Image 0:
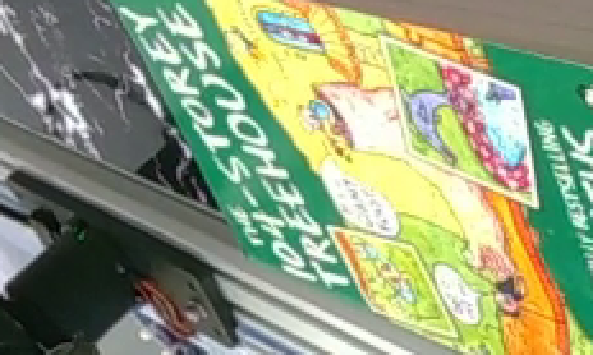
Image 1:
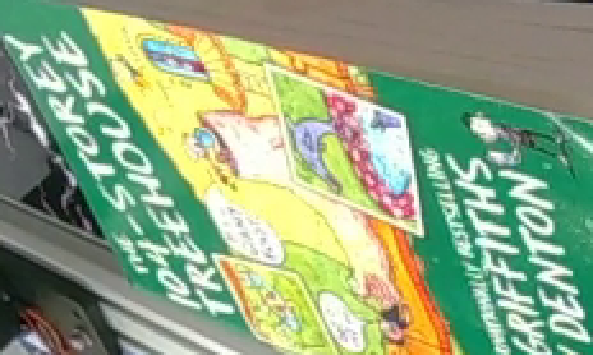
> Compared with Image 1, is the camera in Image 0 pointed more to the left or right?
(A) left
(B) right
(A) left
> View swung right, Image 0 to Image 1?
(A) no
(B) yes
(B) yes
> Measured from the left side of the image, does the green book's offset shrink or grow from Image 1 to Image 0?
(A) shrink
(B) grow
(B) grow
